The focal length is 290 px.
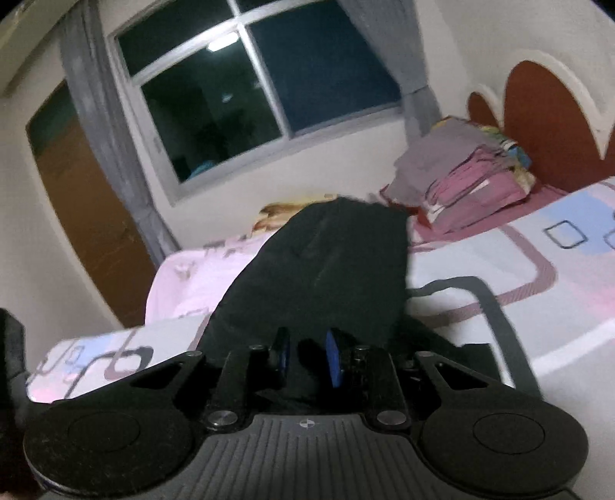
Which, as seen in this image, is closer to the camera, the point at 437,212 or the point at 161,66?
the point at 437,212

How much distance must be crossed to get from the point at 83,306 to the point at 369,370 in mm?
2727

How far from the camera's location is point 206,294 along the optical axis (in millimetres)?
644

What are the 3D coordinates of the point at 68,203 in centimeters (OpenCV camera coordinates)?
(-192.0, -51.6, 162.4)

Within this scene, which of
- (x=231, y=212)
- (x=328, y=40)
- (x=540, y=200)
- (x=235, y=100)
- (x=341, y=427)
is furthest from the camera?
(x=231, y=212)

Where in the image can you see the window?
(246, 89)

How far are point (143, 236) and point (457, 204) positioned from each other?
180.3cm

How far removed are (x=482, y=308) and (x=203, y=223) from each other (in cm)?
176.2

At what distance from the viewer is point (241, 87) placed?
141.6cm

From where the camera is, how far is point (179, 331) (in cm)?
48.7

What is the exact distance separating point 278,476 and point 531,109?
1324 millimetres

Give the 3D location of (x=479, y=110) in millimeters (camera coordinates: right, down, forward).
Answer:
(902, -850, 1172)

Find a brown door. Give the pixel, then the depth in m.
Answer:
(88,215), 1.661 m

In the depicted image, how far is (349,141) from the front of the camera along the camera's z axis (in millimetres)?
1520

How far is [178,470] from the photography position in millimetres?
40

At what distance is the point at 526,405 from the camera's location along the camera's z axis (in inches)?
1.99

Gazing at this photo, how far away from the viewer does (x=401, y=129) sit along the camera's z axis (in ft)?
4.792

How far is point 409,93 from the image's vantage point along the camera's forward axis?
4.246 ft

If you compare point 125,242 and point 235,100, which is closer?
point 235,100
